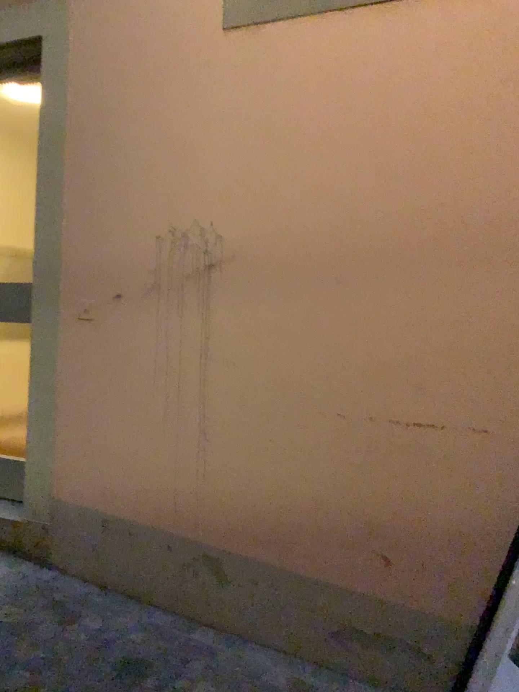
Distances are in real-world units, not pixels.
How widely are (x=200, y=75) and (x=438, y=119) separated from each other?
38.1 inches

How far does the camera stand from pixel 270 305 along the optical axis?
7.20ft

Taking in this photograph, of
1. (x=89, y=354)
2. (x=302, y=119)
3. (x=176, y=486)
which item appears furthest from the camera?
(x=89, y=354)

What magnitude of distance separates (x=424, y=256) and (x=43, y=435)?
1.81 meters

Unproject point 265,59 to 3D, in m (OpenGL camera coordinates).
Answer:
(0.02, 1.07, -2.22)

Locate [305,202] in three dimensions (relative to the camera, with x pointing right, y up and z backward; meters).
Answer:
(0.17, 0.50, -2.14)

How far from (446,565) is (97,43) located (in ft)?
8.36

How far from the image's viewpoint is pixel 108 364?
8.18ft

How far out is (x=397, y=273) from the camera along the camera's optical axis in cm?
201

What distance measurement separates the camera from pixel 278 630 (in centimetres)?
219

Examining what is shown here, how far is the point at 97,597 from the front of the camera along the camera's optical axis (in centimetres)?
236

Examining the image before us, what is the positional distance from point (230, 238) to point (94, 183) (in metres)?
0.72

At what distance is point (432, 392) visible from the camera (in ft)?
6.45

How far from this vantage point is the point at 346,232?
6.84ft

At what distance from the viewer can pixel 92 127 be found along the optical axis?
8.32 ft

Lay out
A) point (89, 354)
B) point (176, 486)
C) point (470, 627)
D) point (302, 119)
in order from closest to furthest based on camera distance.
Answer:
1. point (470, 627)
2. point (302, 119)
3. point (176, 486)
4. point (89, 354)

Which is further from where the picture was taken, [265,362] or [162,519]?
[162,519]

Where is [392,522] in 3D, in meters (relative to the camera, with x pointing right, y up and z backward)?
(0.47, -0.64, -2.02)

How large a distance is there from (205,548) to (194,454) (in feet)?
1.24

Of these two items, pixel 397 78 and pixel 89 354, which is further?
pixel 89 354

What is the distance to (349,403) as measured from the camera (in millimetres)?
2076

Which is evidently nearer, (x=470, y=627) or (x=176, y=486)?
(x=470, y=627)

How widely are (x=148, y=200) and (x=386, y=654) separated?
77.1 inches
